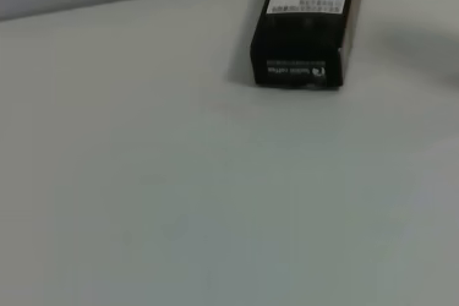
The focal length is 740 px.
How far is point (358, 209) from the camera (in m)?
0.44
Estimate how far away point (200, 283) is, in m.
0.42
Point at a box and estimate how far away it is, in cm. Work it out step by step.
Pixel: (304, 38)
Endpoints: (263, 8), (355, 26)
Size in the image = sqrt((355 - 263)**2 + (26 - 8)**2) = 94 px
Actual size ~ 6.4 cm
Depth = focal length * actual size / size in the image = 740 * 6.4 / 94 = 50.4 cm
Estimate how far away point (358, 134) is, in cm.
48.5
